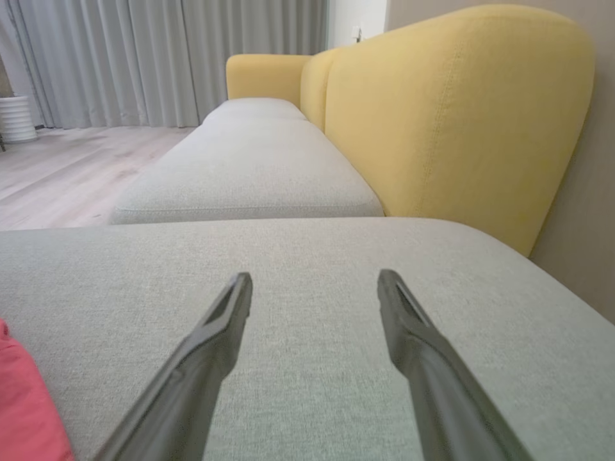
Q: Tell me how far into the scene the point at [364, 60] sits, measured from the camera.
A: approximately 0.941 m
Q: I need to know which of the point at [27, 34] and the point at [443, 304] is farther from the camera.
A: the point at [27, 34]
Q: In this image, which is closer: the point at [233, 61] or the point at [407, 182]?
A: the point at [407, 182]
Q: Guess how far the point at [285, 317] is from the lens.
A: approximately 0.256 m
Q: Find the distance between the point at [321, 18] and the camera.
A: approximately 3.306 m
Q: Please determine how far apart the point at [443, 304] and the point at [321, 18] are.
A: approximately 3.737 m
